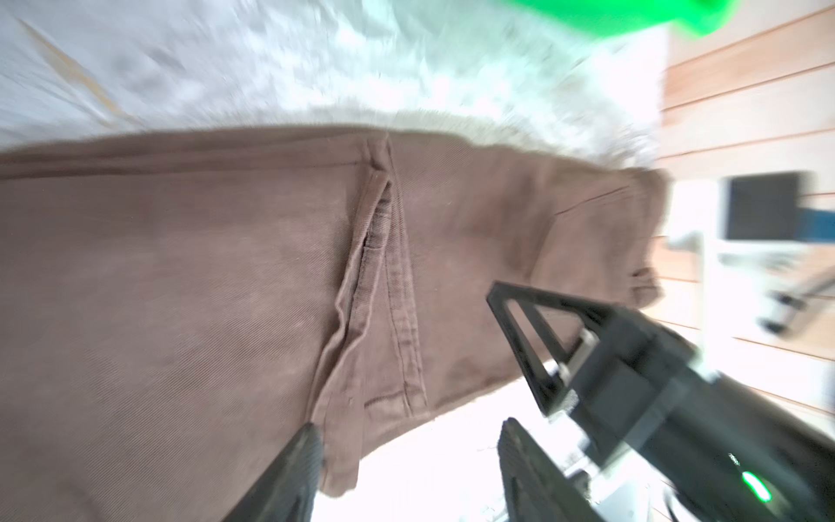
(1) The brown cloth at [245, 281]: which way does the green basket at [598, 17] have to move to get there, right or left?
Solution: left
(2) Using the brown cloth at [245, 281] as the anchor, which vertical direction in the image is the green basket at [598, 17]? Answer up or down.
Solution: up
